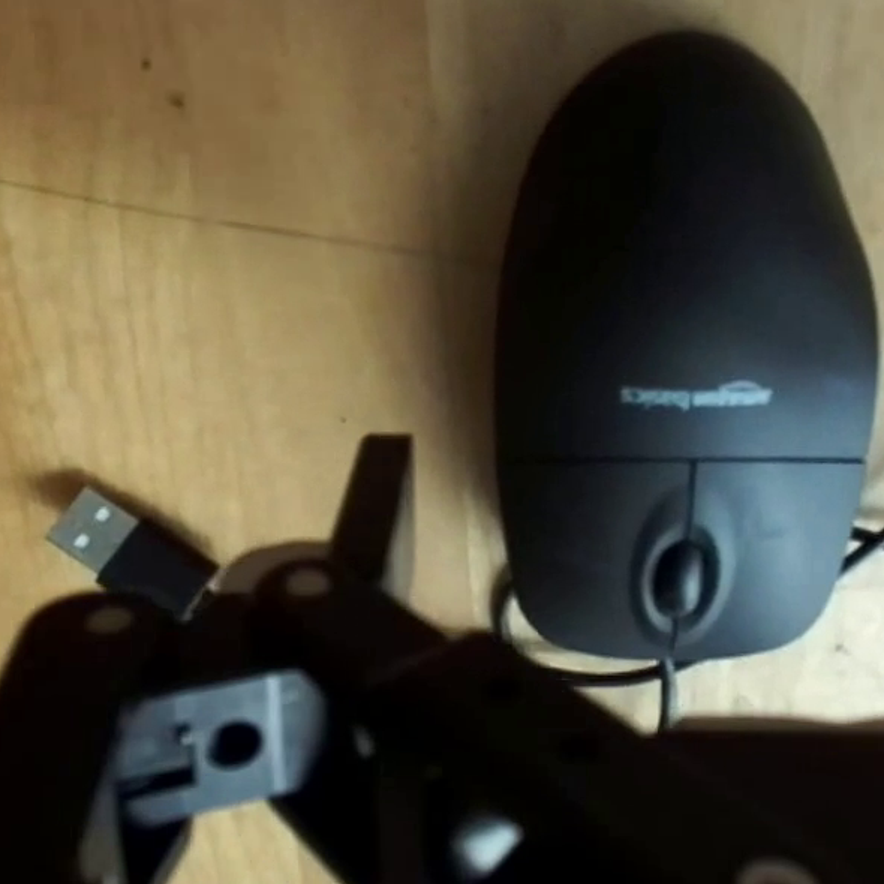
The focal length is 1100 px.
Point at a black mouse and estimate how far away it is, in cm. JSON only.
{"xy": [686, 301], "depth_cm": 16.0}
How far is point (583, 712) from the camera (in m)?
0.09
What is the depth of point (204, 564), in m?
0.21
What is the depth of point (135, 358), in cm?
19.9
